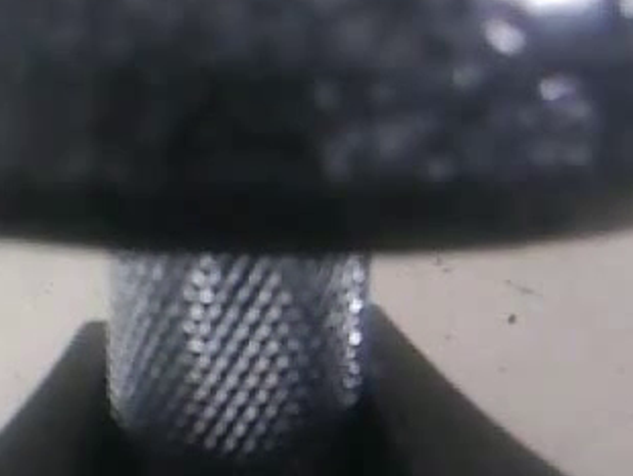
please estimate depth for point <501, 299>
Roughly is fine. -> 19 centimetres.
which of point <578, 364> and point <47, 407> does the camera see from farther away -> Point <578, 364>.
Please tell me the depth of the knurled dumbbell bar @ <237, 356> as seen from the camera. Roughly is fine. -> 9 centimetres.
